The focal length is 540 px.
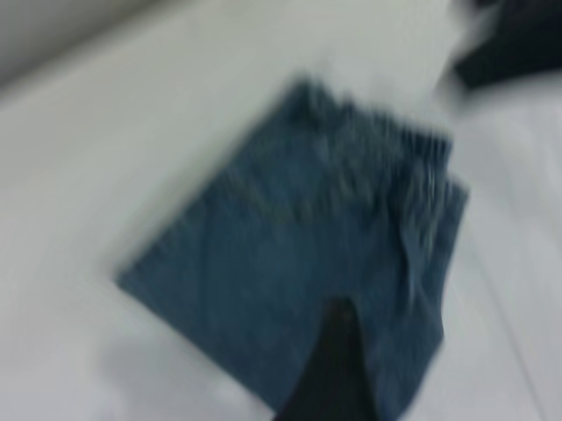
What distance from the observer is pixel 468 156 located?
0.553 meters

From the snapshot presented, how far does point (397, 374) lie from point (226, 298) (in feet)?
0.527

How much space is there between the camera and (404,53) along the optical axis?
0.568 metres

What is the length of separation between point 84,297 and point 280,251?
6.38 inches

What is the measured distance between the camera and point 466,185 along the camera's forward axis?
54.3cm

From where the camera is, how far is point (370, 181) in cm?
48.7

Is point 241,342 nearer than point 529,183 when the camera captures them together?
Yes

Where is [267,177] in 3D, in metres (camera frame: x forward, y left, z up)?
(0.471, 0.017, 0.035)

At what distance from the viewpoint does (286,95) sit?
0.524 meters

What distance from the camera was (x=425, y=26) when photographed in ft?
1.912

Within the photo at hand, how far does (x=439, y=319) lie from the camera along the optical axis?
1.589 feet

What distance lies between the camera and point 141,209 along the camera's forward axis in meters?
0.464

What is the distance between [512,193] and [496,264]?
79mm

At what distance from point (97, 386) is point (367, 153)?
0.994 ft

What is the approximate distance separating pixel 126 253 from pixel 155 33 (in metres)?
0.212

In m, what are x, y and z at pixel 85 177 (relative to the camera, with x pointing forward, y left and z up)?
(0.460, 0.171, 0.034)

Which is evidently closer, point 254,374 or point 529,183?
point 254,374

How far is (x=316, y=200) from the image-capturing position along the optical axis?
47.4 centimetres

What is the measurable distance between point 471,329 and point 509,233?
0.108 metres

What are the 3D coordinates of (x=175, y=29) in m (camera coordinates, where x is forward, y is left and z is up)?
(0.515, 0.106, 0.179)
